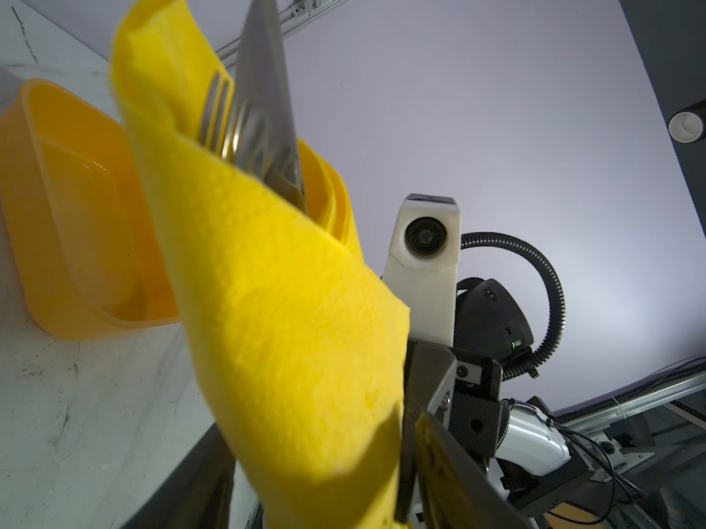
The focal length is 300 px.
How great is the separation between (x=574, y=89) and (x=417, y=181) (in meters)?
0.36

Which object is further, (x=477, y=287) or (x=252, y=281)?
(x=477, y=287)

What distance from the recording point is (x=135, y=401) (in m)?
0.30

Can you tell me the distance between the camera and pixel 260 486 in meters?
0.06

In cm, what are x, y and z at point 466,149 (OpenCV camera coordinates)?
(24.4, -23.6, 67.3)

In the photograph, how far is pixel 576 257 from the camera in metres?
0.69

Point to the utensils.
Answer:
[257, 105]

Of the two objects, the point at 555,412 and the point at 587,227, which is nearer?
the point at 587,227

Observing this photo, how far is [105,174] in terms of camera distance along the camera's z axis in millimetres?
369

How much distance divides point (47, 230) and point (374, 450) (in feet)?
0.97

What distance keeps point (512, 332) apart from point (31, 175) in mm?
401

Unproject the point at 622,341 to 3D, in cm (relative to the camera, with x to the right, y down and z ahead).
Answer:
(58.8, 15.8, 70.6)

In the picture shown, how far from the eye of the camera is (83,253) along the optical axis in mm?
300

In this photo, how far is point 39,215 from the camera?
0.22 meters

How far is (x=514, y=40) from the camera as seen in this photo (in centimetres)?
64.6

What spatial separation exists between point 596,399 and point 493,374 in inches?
29.85

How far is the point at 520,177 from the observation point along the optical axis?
2.216ft

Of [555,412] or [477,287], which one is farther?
[555,412]
